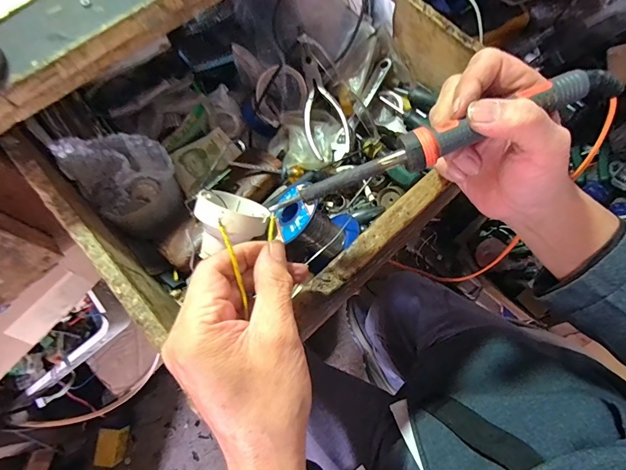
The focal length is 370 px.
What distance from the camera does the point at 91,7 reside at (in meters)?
0.27

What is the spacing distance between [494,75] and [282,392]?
0.763 ft

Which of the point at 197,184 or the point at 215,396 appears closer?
the point at 215,396

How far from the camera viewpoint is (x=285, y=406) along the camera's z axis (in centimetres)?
20.1

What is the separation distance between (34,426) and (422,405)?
0.73 meters

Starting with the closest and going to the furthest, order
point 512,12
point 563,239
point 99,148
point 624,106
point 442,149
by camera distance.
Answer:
point 442,149 < point 563,239 < point 99,148 < point 624,106 < point 512,12

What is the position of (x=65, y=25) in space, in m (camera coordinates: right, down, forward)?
(-0.172, -0.146, 0.269)

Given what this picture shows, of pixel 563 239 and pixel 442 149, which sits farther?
pixel 563 239

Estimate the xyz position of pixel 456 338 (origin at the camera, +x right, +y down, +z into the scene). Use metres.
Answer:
(0.176, 0.127, 0.451)

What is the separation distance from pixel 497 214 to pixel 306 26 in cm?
29.7

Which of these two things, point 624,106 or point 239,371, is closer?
point 239,371

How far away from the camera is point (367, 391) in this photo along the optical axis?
18.64 inches

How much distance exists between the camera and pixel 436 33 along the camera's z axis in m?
0.37

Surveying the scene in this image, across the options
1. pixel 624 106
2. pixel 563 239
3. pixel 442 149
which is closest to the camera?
pixel 442 149

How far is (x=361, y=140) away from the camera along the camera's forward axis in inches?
16.61

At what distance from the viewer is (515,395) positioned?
0.38 m

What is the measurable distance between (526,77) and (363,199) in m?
0.20

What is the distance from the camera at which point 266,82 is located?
0.42 meters

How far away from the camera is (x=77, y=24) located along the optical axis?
0.880ft

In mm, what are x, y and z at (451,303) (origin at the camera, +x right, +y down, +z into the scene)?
(187, 93, 495)

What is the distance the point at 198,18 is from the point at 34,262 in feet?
1.05

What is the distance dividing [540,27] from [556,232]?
0.55 m

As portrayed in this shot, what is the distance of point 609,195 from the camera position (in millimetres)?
555
